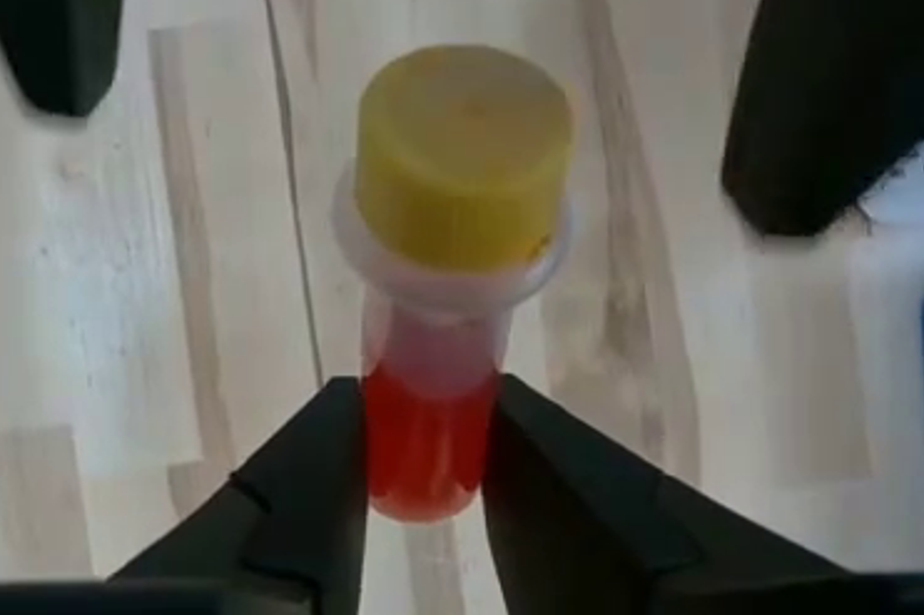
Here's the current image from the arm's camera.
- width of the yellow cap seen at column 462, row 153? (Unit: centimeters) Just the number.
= 1.5
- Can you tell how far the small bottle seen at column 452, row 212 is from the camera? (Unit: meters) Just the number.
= 0.058
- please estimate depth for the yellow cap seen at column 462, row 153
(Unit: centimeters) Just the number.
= 5.7
